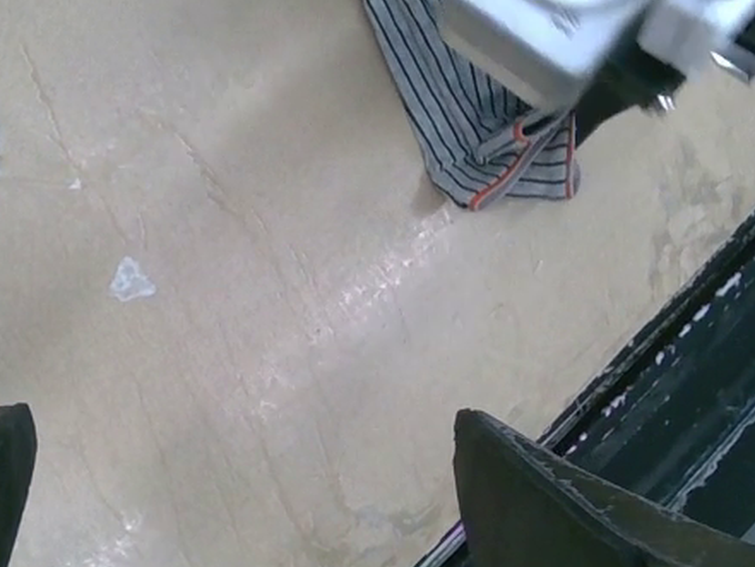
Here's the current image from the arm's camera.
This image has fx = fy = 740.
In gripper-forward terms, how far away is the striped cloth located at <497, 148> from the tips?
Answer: Approximately 0.192 m.
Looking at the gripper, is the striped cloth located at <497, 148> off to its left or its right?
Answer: Right for the striped cloth located at <497, 148>.
